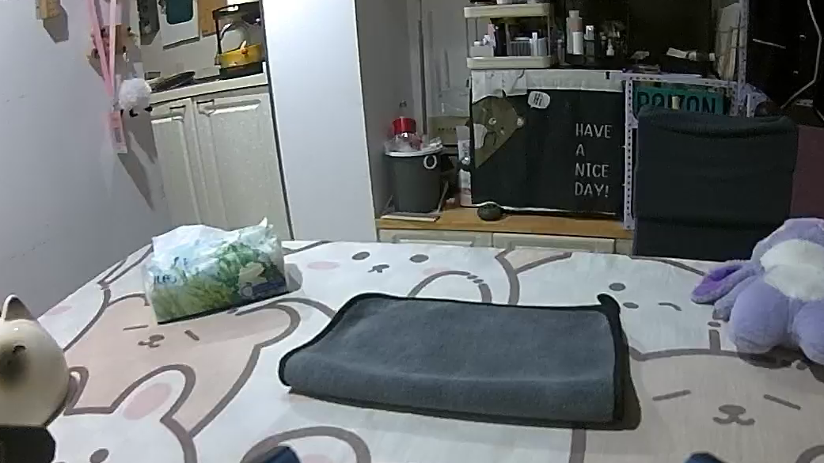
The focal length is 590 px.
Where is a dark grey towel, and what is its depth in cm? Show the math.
Pixel: (464, 358)
Edges: (283, 357), (627, 359)
Apparent size = √((627 − 283)² + (359 − 357)²) = 344 px
Actual size ≈ 30.5 cm
Distance from the camera = focal length × actual size / apparent size = 590 × 30.5 / 344 = 52.3 cm
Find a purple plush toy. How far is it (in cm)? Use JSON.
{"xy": [803, 280], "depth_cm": 51.7}
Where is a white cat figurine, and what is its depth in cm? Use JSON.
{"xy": [11, 373], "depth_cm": 41.8}
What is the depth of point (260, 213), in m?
2.55
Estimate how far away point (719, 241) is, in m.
1.30
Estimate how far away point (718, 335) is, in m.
0.56
